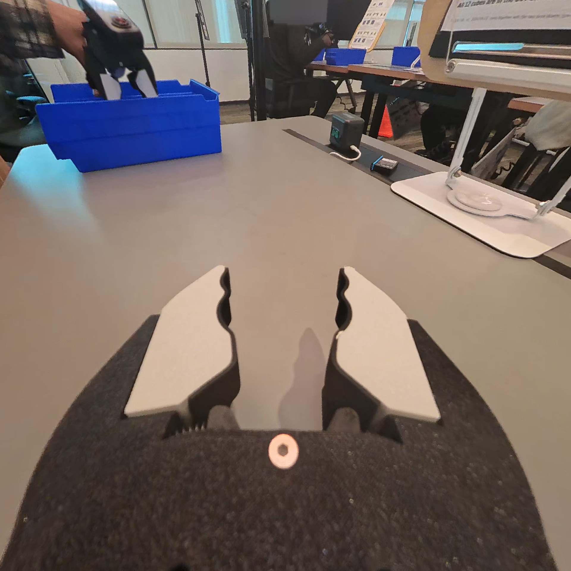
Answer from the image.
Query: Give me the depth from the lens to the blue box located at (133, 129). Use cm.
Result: 41.9 cm
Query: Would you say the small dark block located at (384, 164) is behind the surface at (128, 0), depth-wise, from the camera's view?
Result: No
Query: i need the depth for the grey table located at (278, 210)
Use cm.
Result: 35.5 cm
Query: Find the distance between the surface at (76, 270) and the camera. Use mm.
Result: 257 mm
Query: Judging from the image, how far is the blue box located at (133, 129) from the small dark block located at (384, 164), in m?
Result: 0.463 m
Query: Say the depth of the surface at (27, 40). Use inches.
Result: 14.7 in
